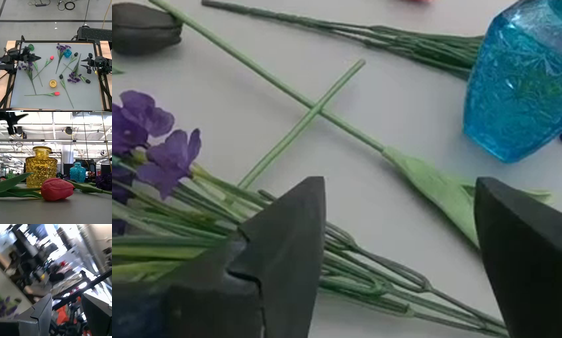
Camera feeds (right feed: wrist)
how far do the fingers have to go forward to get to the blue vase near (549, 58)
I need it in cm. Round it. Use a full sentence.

The forward distance from the fingertips along the gripper's axis to the blue vase near (549, 58) is 12 centimeters.

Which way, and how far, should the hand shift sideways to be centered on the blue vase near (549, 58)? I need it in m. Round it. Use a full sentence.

The TCP must translate sideways to align with the blue vase near (549, 58), by 0.08 meters to the right.

